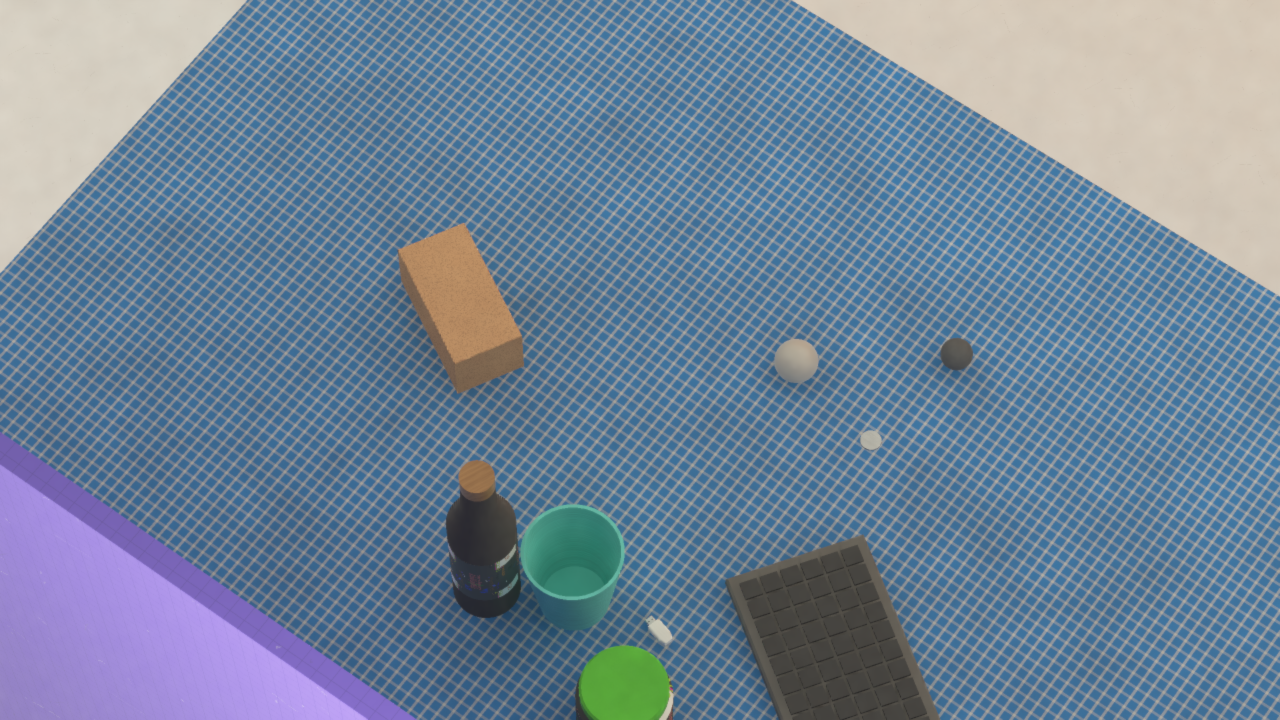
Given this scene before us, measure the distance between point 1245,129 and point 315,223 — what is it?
1.406 metres

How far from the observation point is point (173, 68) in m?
4.467

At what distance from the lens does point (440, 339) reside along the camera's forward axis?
3.354m

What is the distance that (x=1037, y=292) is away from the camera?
11.266ft

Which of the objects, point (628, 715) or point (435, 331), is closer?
point (628, 715)

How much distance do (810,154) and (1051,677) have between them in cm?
56.1

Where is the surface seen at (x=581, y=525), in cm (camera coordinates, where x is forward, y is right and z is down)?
(325.0, -5.1, 14.4)

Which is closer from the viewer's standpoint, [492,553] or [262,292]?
[492,553]

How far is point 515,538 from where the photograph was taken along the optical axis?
3.191 metres

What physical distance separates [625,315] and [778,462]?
0.202 meters

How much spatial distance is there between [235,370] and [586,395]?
0.320 m

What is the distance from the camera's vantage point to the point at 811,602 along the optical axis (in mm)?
3278

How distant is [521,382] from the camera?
3393mm

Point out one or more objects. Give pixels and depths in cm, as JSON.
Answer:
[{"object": "cup", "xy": [573, 564], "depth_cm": 330.5}, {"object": "box", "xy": [461, 308], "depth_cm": 335.8}]

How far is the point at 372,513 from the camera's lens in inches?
131.30

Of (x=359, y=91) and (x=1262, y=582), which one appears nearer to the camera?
(x=1262, y=582)

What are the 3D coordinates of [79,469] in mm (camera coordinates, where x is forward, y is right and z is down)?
(3355, -502, 98)

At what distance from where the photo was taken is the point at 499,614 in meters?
3.288
